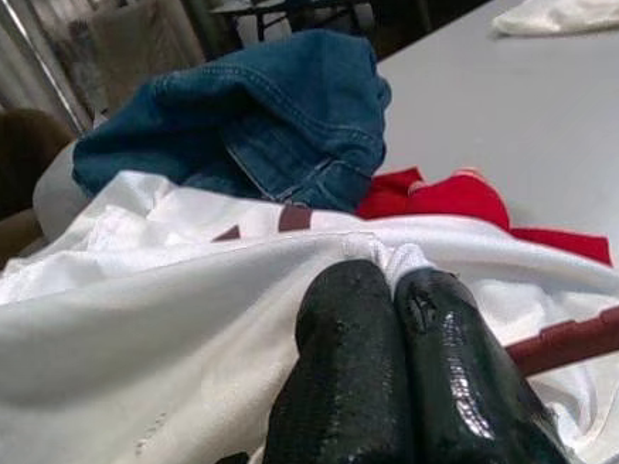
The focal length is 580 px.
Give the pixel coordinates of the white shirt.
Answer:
(97, 328)

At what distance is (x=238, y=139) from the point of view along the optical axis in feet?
1.226

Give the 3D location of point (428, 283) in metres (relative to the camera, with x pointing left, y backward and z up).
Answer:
(-0.017, -0.081, -0.007)

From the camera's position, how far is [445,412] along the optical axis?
0.060 m

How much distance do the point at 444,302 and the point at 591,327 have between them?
4.0 cm

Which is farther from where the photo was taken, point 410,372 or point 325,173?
point 325,173

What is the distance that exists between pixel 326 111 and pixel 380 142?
45 millimetres

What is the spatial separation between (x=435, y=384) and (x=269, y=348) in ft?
0.171

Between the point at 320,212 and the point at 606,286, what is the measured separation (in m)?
0.140

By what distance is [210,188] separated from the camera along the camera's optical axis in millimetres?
389

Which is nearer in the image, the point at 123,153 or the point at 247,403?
the point at 247,403

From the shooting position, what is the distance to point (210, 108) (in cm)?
37.4

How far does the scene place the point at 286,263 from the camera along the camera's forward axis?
0.120 m

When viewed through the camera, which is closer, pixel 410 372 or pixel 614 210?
pixel 410 372

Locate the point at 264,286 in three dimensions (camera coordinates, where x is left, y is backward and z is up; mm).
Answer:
(9, -122, -12)

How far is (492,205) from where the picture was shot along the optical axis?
306 mm

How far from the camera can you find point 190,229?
32.4cm

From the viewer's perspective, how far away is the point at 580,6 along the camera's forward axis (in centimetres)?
68.9
